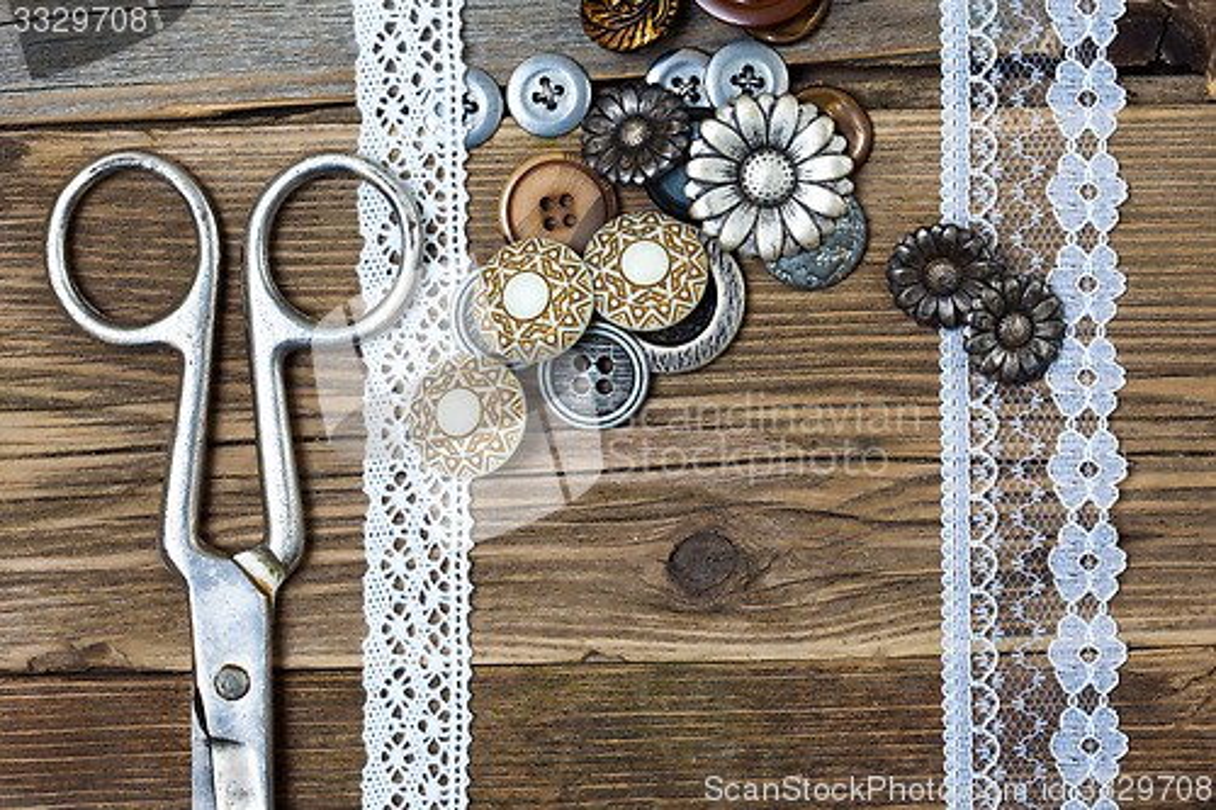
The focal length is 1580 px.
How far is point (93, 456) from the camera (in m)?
0.33
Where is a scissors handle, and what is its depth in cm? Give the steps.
Position in the image: (302, 334)
Edges: (259, 577), (346, 159)
Span in the image = sqrt((346 - 259)**2 + (577 - 159)**2) = 427 px
Physical span ~ 8.7 cm
Depth = focal length * physical span / span in the image = 1580 * 8.7 / 427 = 32.2 cm
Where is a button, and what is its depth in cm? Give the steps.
Position in the image: (701, 322)
Edges: (662, 373), (738, 263)
Span in the image = sqrt((738 - 662)**2 + (373 - 263)**2) = 134 px
Physical span ~ 2.8 cm
Depth = focal length * physical span / span in the image = 1580 * 2.8 / 134 = 33.0 cm
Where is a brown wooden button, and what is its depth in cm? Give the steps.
Position in the image: (555, 200)
Edges: (499, 203), (616, 200)
Span in the image = sqrt((616 - 499)**2 + (203 - 200)**2) = 117 px
Physical span ~ 2.4 cm
Depth = focal length * physical span / span in the image = 1580 * 2.4 / 117 = 32.4 cm
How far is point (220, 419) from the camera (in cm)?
33.2
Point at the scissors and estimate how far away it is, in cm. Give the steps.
Position in the image: (280, 550)
Edges: (227, 808), (285, 171)
Span in the image = sqrt((285 - 227)**2 + (808 - 171)**2) = 640 px
Physical span ~ 12.9 cm
Depth = focal length * physical span / span in the image = 1580 * 12.9 / 640 = 31.8 cm
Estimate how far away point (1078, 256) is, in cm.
33.0
